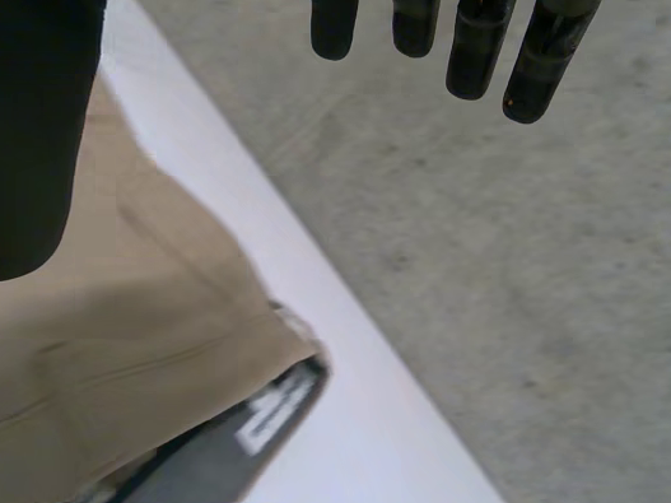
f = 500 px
[request] pixel (601,219) or pixel (388,339) nearer to camera
[reply] Pixel (601,219).
[request] pixel (276,93) or pixel (597,55) nearer to camera
[reply] Pixel (597,55).
[request] I want to know how far pixel (623,499) is from the camera. Use m.
[reply] Around 0.564 m.
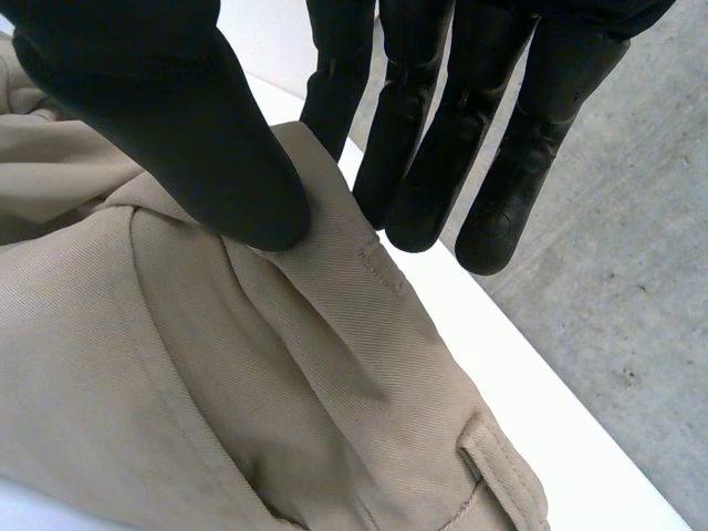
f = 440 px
[request] I want to know how far pixel (603,174) is from the camera. Use m.
[reply] Around 0.620 m.
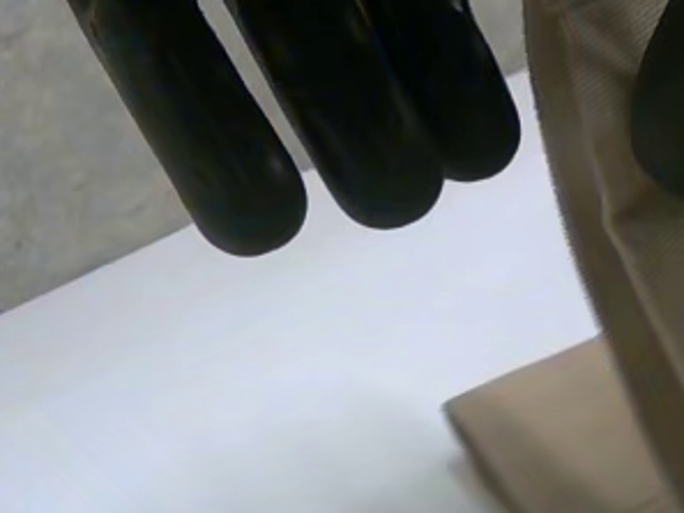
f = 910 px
[request] I want to know how far pixel (390,507) is from the camera. Use m.
[reply] Around 0.334 m.
